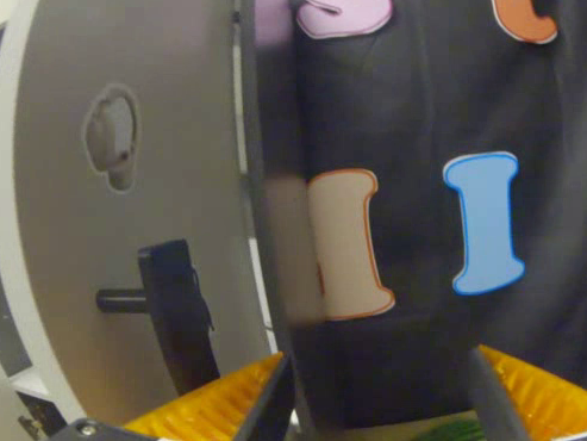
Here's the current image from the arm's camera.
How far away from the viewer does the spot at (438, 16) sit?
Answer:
63.0 cm
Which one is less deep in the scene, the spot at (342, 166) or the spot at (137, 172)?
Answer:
The spot at (137, 172)
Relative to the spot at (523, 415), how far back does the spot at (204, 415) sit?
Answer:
2.3 cm
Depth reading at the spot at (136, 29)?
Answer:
18.4 cm
